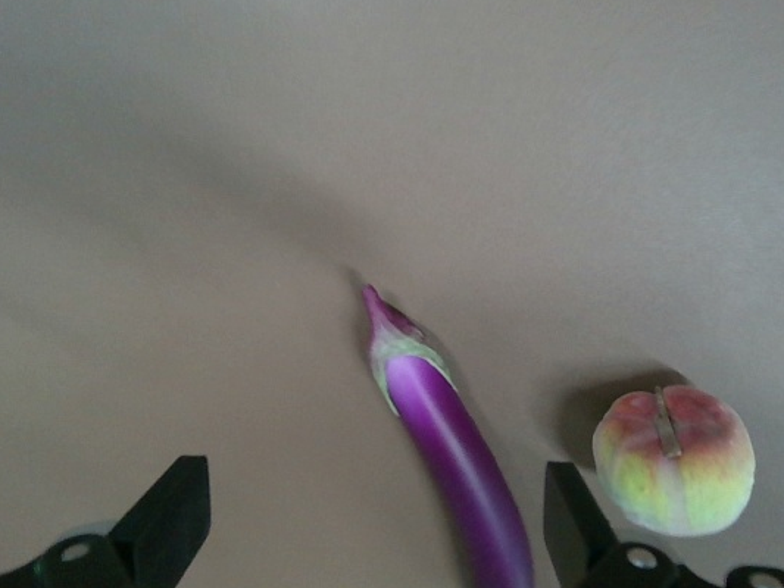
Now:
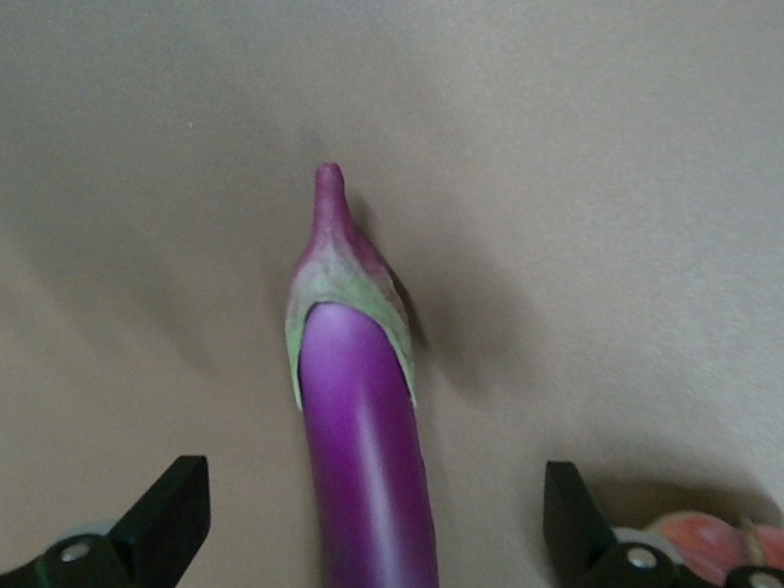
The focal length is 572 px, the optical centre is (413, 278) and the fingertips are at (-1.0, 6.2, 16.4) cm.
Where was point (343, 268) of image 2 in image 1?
[394, 337]
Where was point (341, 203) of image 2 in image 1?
[379, 302]
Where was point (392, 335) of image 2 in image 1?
[431, 360]
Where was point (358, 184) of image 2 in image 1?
[381, 282]
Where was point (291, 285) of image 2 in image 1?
[370, 353]
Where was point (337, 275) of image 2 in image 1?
[392, 342]
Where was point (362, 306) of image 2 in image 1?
[410, 352]
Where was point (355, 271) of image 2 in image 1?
[400, 336]
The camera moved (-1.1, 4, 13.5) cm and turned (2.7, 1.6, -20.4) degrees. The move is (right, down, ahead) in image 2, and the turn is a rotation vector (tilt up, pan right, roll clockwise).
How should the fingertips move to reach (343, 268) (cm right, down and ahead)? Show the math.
Same point in image 1: (394, 337)
Lens distortion: small
With the camera's turn undone = (394, 337) rotated by (-2.7, -1.6, 20.4) degrees = (354, 351)
Shift in y = 351 − 268 = 83 px
Pixels from centre = 351 − 278 = 73 px
Depth = (focal length × move down − pixels from centre × move ahead) ÷ shift = (572 × 4 − 73 × 13.5) ÷ 83 = (2288 − 985.5) ÷ 83 = 1302.5 ÷ 83 = 15.7 cm
Right of the camera = (x − centre x) × depth ÷ focal length = (343 − 413) × 15.7 ÷ 572 = -1.9 cm
Down from the camera = (y − centre y) × depth ÷ focal length = (268 − 278) × 15.7 ÷ 572 = -0.3 cm
From the fingertips = (right, down, depth) − fingertips = (-1.9, -0.3, 15.7) − (-1.0, 6.2, 16.4) = (-0.9, -6.5, -0.7) cm
Would the fingertips close on that exact spot? no
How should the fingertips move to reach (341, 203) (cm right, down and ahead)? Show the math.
Same point in image 1: (379, 302)
Lens distortion: small
With the camera's turn undone = (379, 302) rotated by (-2.7, -1.6, 20.4) degrees = (352, 312)
Shift in y = 312 − 203 = 109 px
Pixels from centre = 312 − 278 = 34 px
Depth = (focal length × move down − pixels from centre × move ahead) ÷ shift = (572 × 4 − 34 × 13.5) ÷ 109 = (2288 − 459) ÷ 109 = 1829 ÷ 109 = 16.8 cm
Right of the camera = (x − centre x) × depth ÷ focal length = (341 − 413) × 16.8 ÷ 572 = -2.1 cm
Down from the camera = (y − centre y) × depth ÷ focal length = (203 − 278) × 16.8 ÷ 572 = -2.2 cm
From the fingertips = (right, down, depth) − fingertips = (-2.1, -2.2, 16.8) − (-1.0, 6.2, 16.4) = (-1.1, -8.4, 0.4) cm
Would the fingertips close on that exact spot? no
